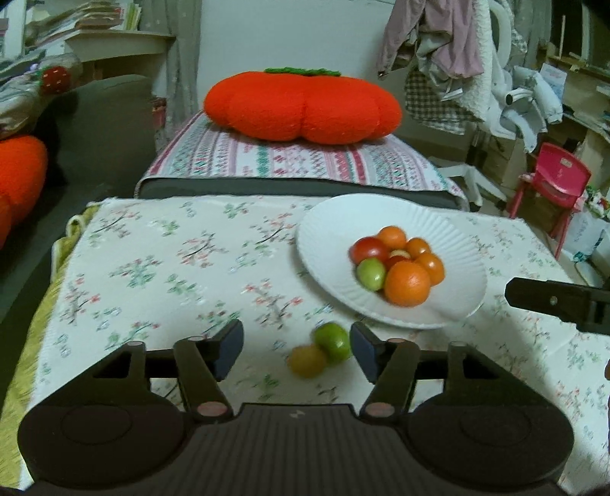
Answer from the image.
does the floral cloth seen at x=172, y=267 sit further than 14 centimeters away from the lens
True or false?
true
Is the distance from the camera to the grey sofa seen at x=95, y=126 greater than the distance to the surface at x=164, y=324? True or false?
true
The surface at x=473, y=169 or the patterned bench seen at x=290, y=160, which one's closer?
The patterned bench seen at x=290, y=160 is nearer the lens.
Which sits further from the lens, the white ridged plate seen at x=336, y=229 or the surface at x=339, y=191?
The surface at x=339, y=191 is the more distant one.
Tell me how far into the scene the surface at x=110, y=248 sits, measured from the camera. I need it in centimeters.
Looks like 27.2 centimeters.
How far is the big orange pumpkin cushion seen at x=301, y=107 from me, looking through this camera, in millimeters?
374 millimeters.
